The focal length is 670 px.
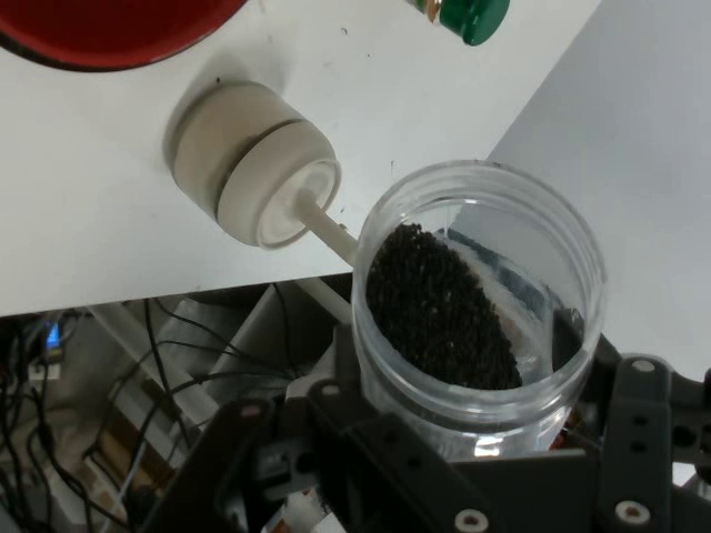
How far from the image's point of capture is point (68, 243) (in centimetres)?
39.5

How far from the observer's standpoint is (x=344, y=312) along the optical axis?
1.330m

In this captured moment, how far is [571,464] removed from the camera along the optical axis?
0.115 meters

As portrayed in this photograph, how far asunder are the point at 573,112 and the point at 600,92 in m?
0.047

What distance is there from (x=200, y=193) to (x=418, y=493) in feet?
1.032

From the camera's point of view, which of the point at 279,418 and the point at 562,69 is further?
the point at 562,69

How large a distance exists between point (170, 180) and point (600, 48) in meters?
0.744

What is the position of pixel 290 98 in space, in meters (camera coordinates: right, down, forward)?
(-0.046, -0.116, 0.464)

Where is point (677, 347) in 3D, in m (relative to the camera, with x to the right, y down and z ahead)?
(0.491, 0.125, 1.039)

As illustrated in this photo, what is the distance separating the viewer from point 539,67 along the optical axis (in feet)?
2.635

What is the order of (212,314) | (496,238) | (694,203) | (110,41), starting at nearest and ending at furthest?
(496,238), (110,41), (694,203), (212,314)

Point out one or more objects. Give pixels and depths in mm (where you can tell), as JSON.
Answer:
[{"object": "grains", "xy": [439, 311]}, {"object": "beige lidded pot", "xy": [257, 168], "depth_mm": 363}, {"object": "green cap", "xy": [472, 17], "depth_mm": 363}, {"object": "jar", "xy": [479, 301]}, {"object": "red bowl", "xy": [100, 28], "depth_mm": 251}]

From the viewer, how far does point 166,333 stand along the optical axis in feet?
5.260

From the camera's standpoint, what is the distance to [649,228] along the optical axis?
1004 mm

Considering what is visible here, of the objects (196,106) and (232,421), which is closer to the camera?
(232,421)

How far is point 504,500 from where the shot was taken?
0.351 feet

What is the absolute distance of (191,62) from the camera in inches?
14.68

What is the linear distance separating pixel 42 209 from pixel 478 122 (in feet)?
1.745
